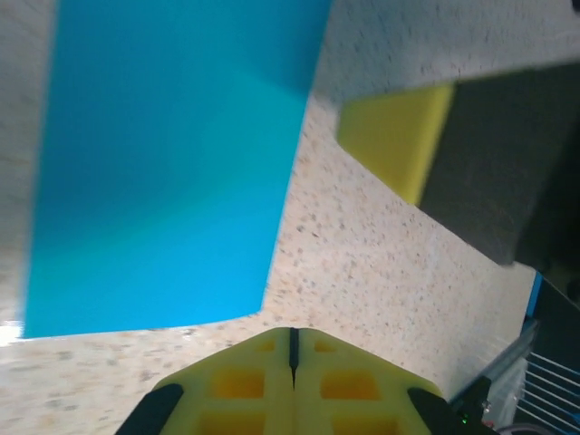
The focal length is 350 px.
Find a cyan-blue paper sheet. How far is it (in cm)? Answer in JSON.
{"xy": [178, 97], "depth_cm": 12.4}
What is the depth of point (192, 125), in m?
0.130
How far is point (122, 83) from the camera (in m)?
0.112
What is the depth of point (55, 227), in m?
0.109
